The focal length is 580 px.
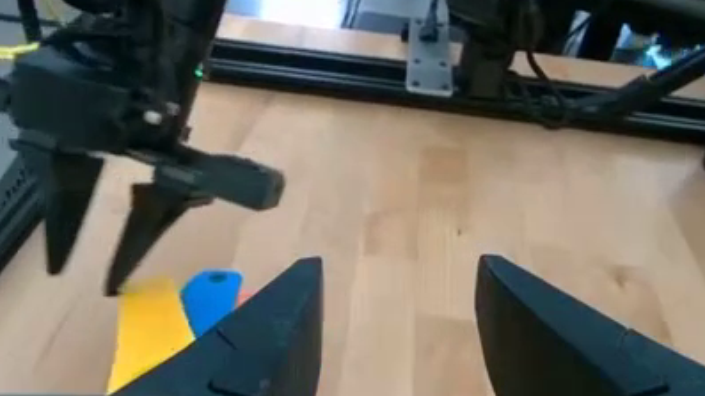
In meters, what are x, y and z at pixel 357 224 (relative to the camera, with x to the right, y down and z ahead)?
(0.004, 0.022, 0.480)

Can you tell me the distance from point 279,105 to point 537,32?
10.81 inches

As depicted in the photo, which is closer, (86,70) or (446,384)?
(86,70)

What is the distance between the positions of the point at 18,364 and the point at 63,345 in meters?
0.027

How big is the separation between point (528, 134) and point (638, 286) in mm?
212

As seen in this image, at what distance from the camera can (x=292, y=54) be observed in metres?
0.662

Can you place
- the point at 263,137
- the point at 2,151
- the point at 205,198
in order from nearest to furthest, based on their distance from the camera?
1. the point at 205,198
2. the point at 263,137
3. the point at 2,151

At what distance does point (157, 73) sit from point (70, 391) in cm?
20.6

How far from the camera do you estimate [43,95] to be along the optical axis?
251 millimetres

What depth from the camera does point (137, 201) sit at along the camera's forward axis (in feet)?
1.008

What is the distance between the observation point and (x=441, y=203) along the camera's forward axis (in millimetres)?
509

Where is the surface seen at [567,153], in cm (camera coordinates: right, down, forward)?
(21.8, -4.5, 58.5)

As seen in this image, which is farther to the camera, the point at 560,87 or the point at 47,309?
the point at 560,87

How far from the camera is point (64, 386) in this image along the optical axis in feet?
1.137

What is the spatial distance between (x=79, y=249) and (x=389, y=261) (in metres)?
0.236

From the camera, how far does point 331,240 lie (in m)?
0.462

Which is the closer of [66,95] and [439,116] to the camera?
[66,95]

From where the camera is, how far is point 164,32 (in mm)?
272

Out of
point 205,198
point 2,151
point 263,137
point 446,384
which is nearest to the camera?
point 205,198

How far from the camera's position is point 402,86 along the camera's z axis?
24.80 inches

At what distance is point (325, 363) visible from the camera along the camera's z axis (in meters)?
0.376

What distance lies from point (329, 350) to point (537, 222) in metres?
0.226

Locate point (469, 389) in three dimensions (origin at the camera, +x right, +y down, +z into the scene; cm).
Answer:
(7.5, 12.3, 36.9)
